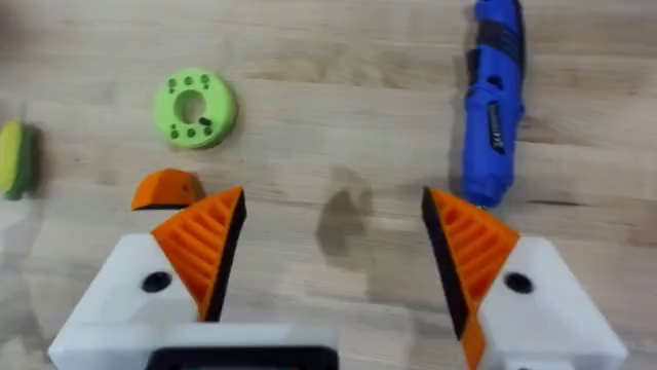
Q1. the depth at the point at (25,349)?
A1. About 43.7 centimetres.

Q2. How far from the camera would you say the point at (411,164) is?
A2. About 39.6 centimetres.

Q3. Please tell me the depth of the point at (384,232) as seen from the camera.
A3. About 39.5 centimetres.

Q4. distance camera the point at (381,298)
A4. About 39.1 centimetres.

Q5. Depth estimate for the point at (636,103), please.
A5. About 37.4 centimetres.

